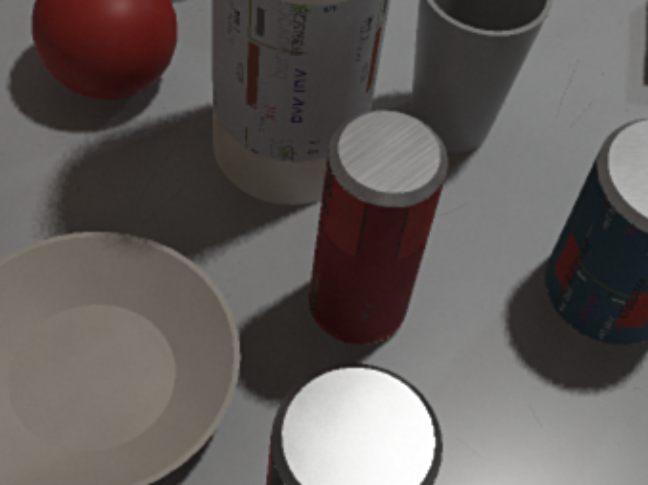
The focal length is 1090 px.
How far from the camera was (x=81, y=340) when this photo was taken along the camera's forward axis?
21.99 inches

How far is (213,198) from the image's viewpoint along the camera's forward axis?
61.8 cm

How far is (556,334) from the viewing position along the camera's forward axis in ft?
1.93

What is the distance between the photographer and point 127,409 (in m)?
0.54

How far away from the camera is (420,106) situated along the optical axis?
0.63m

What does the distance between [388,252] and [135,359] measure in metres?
0.15

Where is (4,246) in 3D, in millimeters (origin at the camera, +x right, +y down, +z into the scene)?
(-169, 2, 590)

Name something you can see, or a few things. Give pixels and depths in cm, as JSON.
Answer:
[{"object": "can", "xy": [346, 482], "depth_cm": 40.3}, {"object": "plate", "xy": [85, 367], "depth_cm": 55.1}]

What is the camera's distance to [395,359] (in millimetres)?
571

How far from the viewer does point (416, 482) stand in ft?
1.33

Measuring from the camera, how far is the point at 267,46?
517 millimetres

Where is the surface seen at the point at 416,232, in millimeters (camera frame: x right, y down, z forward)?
(42, -4, 491)
